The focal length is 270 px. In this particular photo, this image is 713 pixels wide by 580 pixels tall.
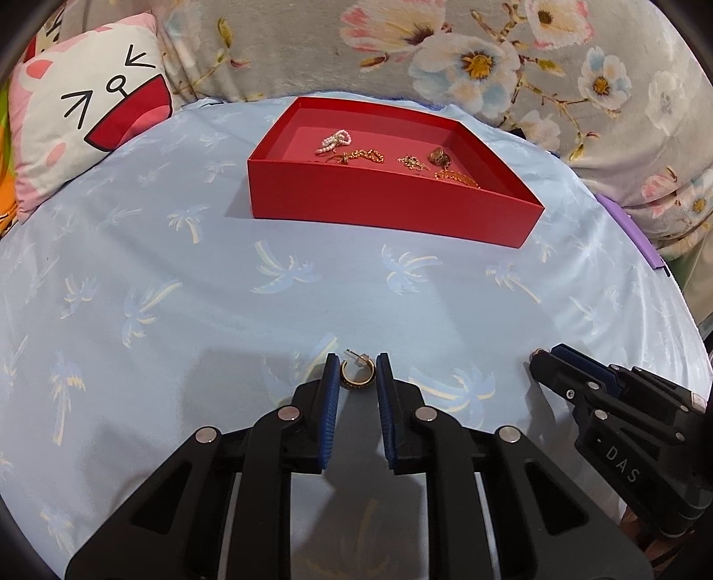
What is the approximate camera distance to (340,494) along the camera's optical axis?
0.090 meters

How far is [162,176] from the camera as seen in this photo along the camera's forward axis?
22.8 cm

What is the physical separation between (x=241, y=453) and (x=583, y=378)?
0.154m

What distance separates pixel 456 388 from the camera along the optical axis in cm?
12.9

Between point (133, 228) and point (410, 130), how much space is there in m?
0.370

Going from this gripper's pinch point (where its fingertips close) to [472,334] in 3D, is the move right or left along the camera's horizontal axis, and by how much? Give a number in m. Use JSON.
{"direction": "right", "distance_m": 0.069}

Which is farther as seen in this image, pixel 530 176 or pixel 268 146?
pixel 530 176

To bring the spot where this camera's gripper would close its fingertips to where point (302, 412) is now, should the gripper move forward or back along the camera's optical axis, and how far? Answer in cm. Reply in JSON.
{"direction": "back", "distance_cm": 5.2}

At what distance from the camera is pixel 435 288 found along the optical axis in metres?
0.174

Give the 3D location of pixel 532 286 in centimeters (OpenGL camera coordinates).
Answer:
(14.5, 0.3, -19.4)

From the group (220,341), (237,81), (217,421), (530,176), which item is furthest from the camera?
(237,81)

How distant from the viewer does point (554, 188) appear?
349mm

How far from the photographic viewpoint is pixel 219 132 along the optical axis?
29.5cm

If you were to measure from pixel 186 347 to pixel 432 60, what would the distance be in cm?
55.9

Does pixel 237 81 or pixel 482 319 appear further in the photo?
pixel 237 81

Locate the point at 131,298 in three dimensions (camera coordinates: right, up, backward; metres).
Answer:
(-0.143, -0.005, -0.131)

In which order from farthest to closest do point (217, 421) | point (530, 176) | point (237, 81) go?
point (237, 81)
point (530, 176)
point (217, 421)

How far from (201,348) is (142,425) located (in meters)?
0.053

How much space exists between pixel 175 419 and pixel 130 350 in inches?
1.99

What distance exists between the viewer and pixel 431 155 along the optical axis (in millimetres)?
314

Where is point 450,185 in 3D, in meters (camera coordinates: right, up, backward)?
(0.066, 0.073, -0.176)

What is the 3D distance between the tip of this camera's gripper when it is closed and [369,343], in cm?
1.4

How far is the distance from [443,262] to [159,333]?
192mm

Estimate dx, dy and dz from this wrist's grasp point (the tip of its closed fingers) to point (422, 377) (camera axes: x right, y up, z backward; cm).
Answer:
(3.3, -1.0, -0.1)

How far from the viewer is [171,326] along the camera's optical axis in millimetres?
126

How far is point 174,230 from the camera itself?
0.175 m

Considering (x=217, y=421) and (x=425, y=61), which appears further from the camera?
(x=425, y=61)
